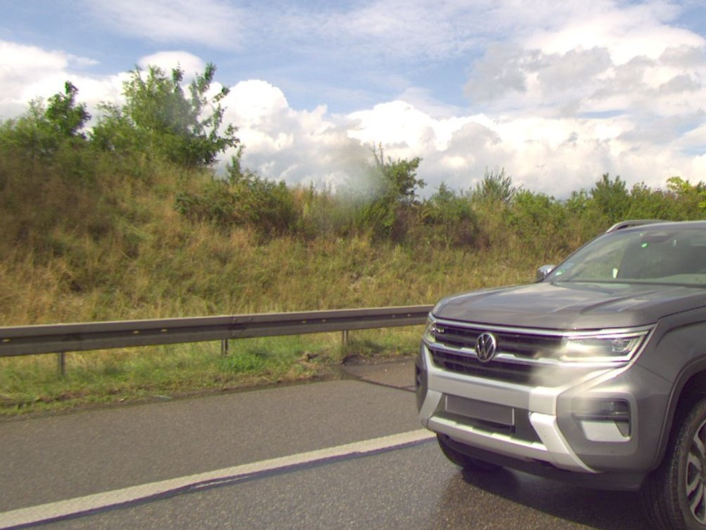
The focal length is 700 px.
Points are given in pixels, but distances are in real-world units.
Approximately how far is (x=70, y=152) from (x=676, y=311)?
15724 mm

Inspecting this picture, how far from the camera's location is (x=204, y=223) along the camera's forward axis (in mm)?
17464

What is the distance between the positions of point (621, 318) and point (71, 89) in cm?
1796

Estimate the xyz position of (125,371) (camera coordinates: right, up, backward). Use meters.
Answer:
(-2.62, -1.19, -8.45)

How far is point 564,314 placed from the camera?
3580 millimetres

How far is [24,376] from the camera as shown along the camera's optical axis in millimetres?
8016

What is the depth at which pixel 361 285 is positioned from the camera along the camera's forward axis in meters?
18.0

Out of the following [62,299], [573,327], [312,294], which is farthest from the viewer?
[312,294]

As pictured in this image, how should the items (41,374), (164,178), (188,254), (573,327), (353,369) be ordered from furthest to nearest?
(164,178) → (188,254) → (353,369) → (41,374) → (573,327)

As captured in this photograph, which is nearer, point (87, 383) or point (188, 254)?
point (87, 383)

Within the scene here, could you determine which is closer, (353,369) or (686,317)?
(686,317)

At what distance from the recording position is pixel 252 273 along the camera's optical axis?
1631 centimetres

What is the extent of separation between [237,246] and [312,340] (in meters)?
6.27

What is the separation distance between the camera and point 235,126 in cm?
2130

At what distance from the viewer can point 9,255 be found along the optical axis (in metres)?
12.8

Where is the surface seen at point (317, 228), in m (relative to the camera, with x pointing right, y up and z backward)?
(-0.92, 0.95, -19.30)

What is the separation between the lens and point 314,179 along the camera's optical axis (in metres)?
21.7

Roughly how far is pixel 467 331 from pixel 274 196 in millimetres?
14930

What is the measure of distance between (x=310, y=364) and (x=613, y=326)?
665cm

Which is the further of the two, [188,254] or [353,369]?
[188,254]

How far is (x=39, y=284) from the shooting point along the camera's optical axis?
12.6m

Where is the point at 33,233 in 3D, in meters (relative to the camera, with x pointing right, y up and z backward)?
(-5.94, 0.57, -13.85)

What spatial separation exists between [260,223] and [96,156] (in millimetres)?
4277
